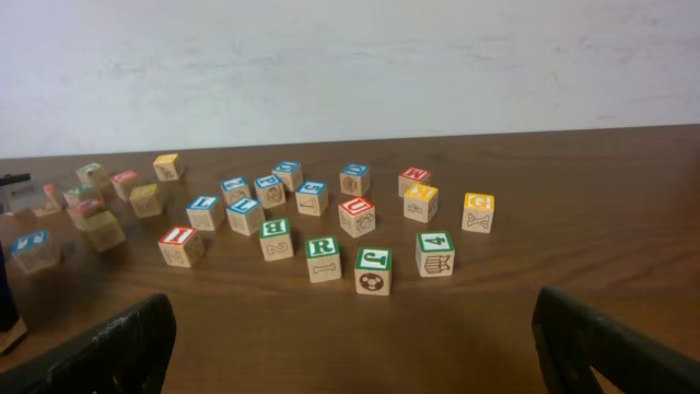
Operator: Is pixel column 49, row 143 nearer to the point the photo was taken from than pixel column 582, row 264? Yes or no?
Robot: no
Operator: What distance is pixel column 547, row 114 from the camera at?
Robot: approximately 23.1 inches
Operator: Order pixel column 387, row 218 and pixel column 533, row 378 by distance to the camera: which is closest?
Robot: pixel column 533, row 378
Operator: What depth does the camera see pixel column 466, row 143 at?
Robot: approximately 22.9 inches
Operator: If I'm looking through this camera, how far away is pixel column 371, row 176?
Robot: approximately 20.0 inches
